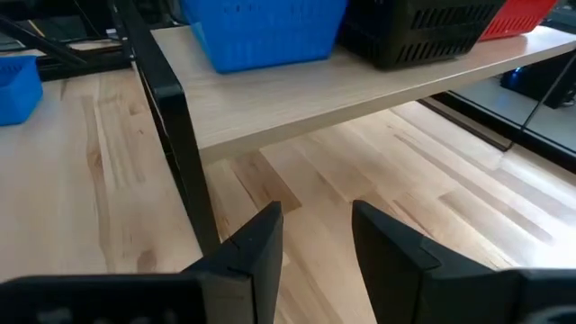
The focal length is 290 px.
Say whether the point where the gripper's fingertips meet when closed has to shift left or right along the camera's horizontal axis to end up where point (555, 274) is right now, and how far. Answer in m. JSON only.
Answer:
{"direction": "right", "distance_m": 0.022}

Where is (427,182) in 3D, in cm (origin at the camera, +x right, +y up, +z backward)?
(15.9, -2.2, -35.1)

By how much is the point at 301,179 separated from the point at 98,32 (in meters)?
0.89

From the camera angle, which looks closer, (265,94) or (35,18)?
(265,94)

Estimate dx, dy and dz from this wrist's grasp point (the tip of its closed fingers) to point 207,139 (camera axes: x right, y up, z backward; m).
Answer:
(-0.055, 0.031, -0.042)

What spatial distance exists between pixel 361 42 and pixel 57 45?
1.781 ft

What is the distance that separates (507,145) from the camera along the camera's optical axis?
410 millimetres

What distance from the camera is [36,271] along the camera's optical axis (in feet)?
0.83

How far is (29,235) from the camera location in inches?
11.07

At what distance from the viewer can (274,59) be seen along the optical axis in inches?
8.13

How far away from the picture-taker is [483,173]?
1.200 ft

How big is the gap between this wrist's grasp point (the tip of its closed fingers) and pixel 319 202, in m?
0.21

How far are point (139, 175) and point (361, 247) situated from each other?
32.4 centimetres

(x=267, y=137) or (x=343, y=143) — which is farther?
(x=343, y=143)

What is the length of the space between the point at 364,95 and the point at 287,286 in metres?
0.17

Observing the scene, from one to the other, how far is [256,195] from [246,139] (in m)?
0.18

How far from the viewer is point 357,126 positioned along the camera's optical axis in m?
0.43

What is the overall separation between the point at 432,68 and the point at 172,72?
18.7cm

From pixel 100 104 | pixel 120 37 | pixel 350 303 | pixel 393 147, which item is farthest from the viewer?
pixel 120 37

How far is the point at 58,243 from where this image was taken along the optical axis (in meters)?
0.28

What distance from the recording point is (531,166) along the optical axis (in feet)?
1.25

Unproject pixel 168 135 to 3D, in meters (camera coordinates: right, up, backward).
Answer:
(-0.056, 0.013, -0.130)

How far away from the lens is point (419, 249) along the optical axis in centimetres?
6.9

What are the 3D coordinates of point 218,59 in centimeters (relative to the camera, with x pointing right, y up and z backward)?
(-5.0, 6.8, -19.2)

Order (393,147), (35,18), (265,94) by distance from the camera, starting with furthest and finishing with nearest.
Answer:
1. (35,18)
2. (393,147)
3. (265,94)

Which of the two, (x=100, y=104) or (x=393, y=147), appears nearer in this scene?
(x=393, y=147)

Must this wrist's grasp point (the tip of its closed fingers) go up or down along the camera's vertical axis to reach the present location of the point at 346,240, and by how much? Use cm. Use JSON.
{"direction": "down", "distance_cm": 5.6}
